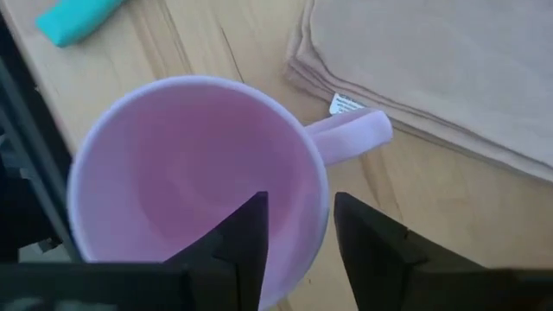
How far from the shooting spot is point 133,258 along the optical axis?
108 mm

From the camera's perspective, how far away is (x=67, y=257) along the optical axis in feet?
0.641

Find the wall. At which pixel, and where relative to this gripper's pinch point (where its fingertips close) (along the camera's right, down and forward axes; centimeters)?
(315, 203), offset (0.3, -0.1, -1.1)

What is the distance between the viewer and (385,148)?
0.602 feet

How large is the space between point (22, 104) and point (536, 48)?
31.8cm

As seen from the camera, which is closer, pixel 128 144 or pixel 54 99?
pixel 128 144

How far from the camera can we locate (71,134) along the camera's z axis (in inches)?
7.09

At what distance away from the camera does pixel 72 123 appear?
0.179 meters

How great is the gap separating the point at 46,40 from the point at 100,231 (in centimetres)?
14.7

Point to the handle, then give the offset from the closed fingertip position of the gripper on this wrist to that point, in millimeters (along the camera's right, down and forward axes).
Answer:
(351, 137), offset (17, -24, -4)

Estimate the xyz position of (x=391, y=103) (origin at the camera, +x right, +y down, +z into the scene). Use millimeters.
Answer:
(73, -32, 179)

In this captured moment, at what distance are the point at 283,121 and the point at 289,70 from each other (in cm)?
9.0

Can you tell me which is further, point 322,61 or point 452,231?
point 452,231

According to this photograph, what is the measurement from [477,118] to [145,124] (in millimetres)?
190

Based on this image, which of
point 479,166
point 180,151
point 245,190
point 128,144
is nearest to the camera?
point 128,144

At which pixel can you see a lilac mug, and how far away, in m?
(191, 173), 0.150 m

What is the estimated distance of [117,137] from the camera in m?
0.098

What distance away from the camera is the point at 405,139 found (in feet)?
0.600

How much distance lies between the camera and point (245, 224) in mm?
72

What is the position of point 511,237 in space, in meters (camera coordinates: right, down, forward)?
(0.161, 0.059, 0.192)
